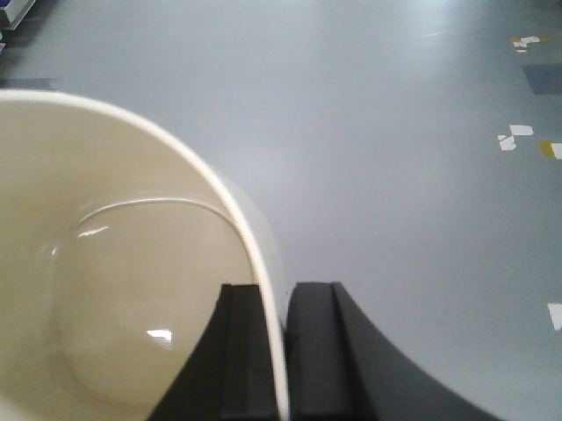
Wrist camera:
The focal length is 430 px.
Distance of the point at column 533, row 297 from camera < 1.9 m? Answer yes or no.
yes
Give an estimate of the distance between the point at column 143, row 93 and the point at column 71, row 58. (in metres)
0.55
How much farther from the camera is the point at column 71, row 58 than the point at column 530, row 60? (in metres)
0.50
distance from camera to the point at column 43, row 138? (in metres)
0.17
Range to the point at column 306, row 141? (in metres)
1.57
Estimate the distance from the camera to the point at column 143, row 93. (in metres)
1.89
